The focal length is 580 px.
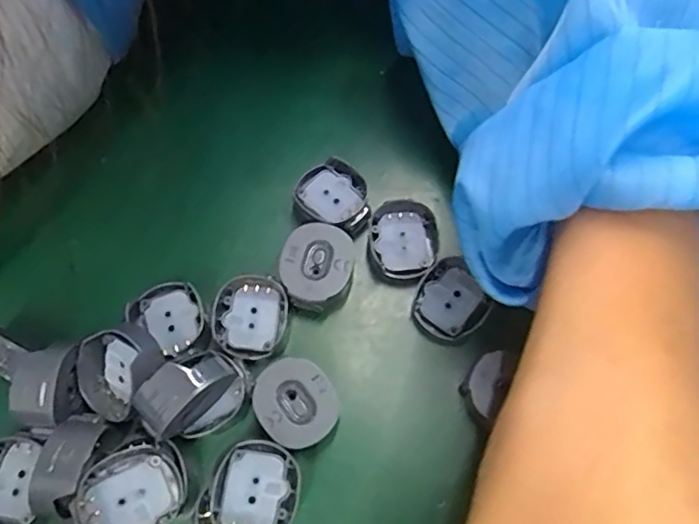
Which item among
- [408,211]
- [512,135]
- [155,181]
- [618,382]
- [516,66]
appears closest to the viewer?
[618,382]

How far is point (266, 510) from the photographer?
0.168 meters

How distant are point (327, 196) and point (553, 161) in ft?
0.347

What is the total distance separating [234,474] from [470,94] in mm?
142

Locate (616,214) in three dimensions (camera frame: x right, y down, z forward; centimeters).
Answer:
(6.0, -1.1, 12.8)

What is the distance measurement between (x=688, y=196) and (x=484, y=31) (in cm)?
9.1

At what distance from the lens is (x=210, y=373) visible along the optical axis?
0.170 m

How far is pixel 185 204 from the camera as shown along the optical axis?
0.230m

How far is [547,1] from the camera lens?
0.166 metres

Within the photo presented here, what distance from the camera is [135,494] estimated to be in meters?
0.169

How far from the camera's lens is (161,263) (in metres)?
0.222

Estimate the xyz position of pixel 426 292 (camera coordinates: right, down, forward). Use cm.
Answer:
(2.7, 1.1, 20.0)

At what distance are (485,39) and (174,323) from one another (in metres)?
0.138

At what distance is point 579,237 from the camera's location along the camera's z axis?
0.131m

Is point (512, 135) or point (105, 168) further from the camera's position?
point (105, 168)

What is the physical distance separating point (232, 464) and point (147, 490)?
1.03 inches

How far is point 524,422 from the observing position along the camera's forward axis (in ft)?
0.384

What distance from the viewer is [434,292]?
199 mm

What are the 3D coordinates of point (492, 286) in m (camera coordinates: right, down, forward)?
(0.040, 0.007, 0.161)

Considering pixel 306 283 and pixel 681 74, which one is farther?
pixel 306 283

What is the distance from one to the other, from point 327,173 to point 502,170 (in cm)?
9.4

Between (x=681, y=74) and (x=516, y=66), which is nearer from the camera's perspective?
(x=681, y=74)

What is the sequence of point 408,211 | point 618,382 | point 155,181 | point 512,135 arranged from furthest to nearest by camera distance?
point 155,181 → point 408,211 → point 512,135 → point 618,382
